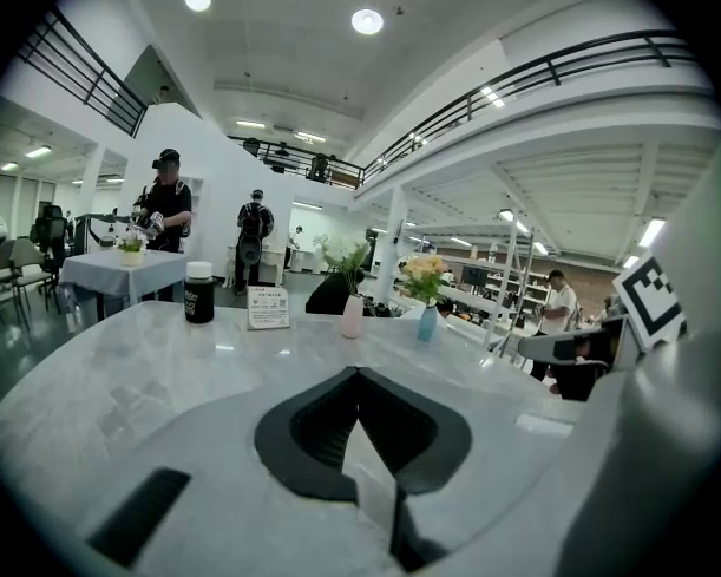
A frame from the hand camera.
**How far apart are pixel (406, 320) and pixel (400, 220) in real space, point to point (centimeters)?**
270.6 cm

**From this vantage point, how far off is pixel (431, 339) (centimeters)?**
61.8 cm

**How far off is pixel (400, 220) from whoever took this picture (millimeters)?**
3049 mm

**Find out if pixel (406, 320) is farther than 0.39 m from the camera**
Yes

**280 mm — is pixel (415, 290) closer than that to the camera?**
No

